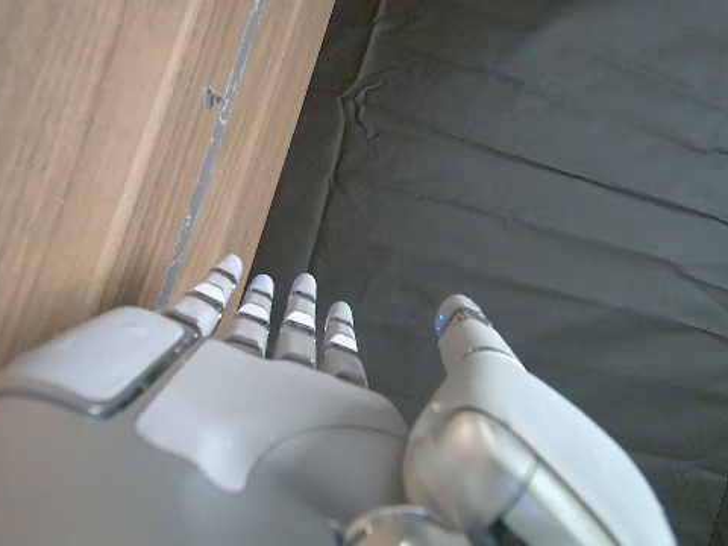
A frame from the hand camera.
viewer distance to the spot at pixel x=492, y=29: 565 mm.
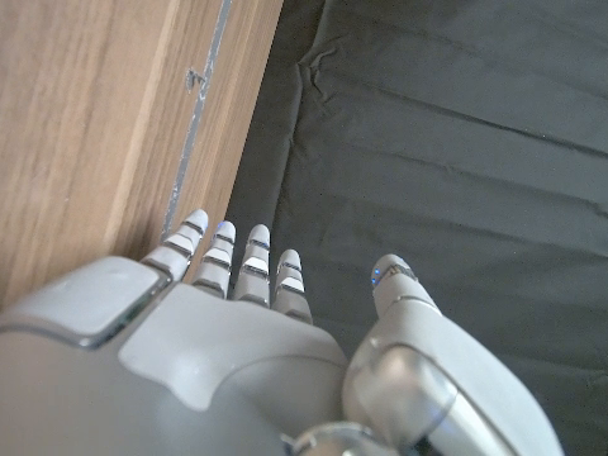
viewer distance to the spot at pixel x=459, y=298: 541 mm.
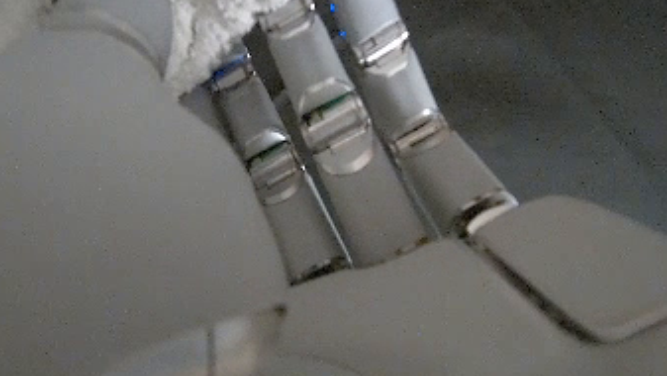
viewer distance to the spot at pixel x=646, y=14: 500 mm.
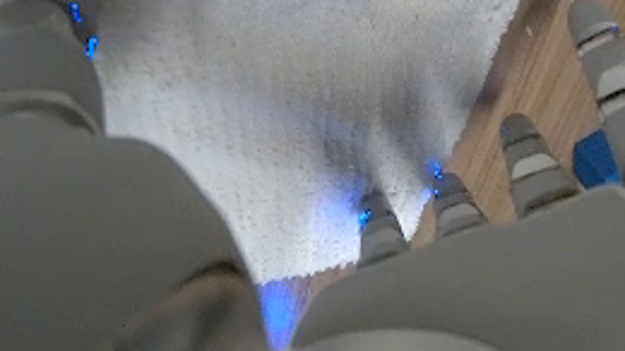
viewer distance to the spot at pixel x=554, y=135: 251 mm.
